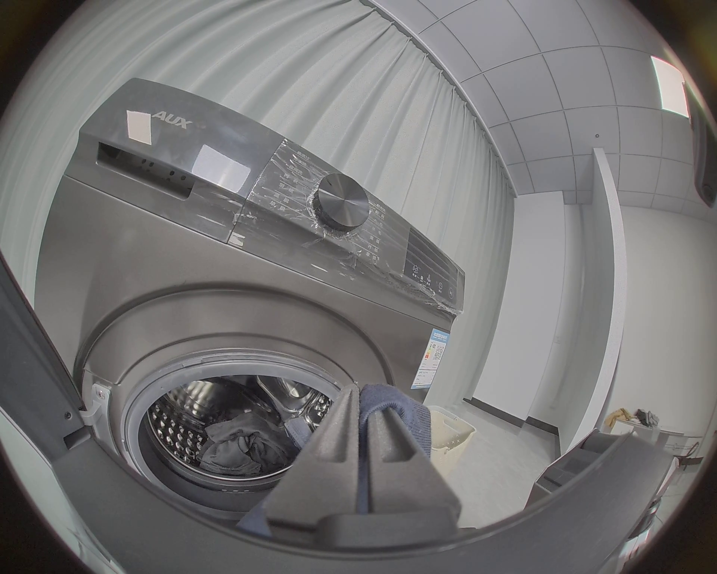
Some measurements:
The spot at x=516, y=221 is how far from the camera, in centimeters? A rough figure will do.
The depth is 213cm.
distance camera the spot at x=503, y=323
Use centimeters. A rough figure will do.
Estimated at 195cm.
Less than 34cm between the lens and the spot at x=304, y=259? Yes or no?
Yes
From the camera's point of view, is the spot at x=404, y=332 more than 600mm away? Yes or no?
No
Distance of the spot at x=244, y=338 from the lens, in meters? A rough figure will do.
It's about 0.16m away.
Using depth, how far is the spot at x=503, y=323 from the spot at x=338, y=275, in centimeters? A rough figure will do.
approx 253cm
